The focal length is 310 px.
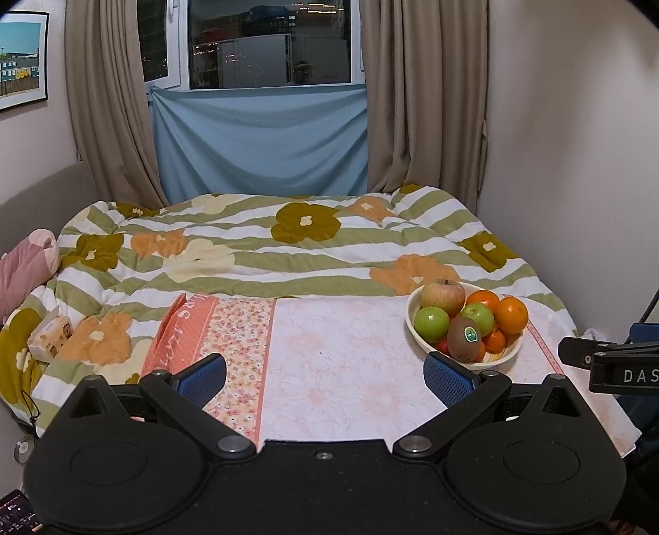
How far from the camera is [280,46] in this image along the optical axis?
121.3 centimetres

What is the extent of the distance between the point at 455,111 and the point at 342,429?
152.2 centimetres

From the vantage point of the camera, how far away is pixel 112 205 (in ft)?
3.85

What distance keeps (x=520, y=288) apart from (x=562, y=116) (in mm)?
726

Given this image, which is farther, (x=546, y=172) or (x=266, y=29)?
(x=266, y=29)

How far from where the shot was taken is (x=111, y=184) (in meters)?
1.30

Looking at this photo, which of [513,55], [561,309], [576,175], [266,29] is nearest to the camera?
[561,309]

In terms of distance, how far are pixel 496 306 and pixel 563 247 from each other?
0.83 m

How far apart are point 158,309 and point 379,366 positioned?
0.70m

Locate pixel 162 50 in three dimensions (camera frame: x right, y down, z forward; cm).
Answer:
(-85.2, -123.8, 107.8)

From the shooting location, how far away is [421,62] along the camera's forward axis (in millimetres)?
1058

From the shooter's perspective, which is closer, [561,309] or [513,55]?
[561,309]

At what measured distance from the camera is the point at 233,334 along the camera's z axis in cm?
46.8

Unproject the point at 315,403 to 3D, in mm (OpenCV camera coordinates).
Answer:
(-11, 148, 367)

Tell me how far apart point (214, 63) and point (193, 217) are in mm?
858

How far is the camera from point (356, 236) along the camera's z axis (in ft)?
3.37

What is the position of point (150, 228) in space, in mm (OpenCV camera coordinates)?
(-733, -241, 1128)

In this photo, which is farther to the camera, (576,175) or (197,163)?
(197,163)

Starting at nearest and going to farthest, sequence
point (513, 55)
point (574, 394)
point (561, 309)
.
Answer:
point (574, 394) < point (561, 309) < point (513, 55)

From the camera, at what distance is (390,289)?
85.5 cm

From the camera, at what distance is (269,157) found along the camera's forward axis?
1.51 m

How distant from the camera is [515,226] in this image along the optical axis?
121.6 cm

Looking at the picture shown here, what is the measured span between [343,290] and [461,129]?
1.14 m
